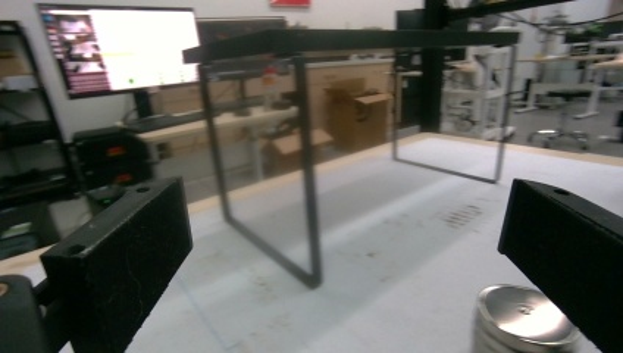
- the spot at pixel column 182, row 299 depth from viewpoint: 29.3 centimetres
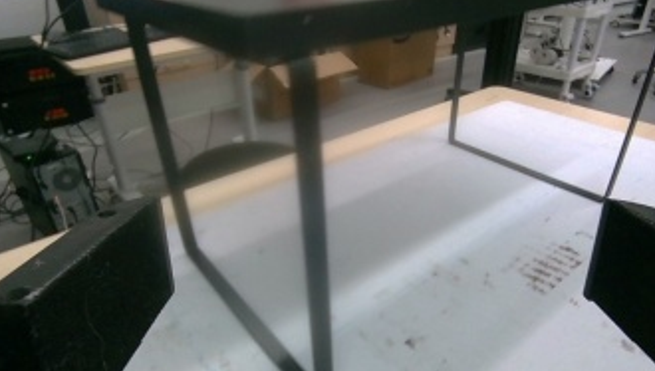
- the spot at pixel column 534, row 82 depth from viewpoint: 282.5 centimetres
